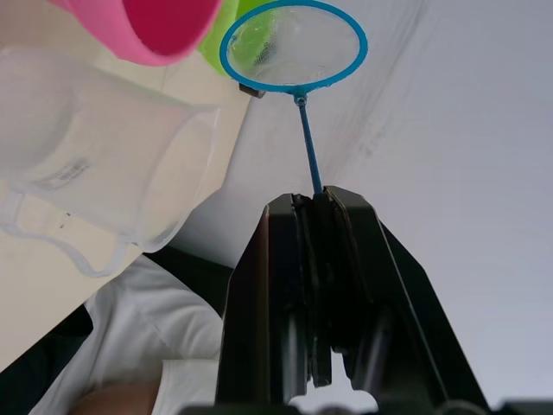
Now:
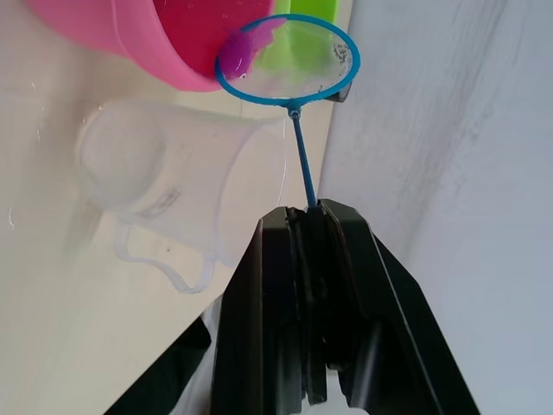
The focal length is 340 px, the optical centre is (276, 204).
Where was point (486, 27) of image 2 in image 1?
[390, 57]
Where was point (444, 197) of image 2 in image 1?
hidden
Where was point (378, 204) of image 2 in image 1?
hidden
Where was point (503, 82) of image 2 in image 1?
[397, 108]
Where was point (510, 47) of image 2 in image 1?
[406, 79]
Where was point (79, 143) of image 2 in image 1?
out of view
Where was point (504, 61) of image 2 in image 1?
[400, 91]
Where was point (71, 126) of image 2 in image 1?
out of view
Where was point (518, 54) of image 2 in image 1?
[411, 87]
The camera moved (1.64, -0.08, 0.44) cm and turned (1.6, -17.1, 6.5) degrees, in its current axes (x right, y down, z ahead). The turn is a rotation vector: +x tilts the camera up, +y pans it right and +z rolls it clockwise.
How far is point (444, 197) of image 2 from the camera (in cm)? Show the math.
Match in image 1: hidden, so can't triangulate
Estimated depth ≈ 69.6 cm
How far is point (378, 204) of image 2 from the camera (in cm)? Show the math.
Match in image 1: hidden, so can't triangulate
Estimated depth ≈ 76.8 cm
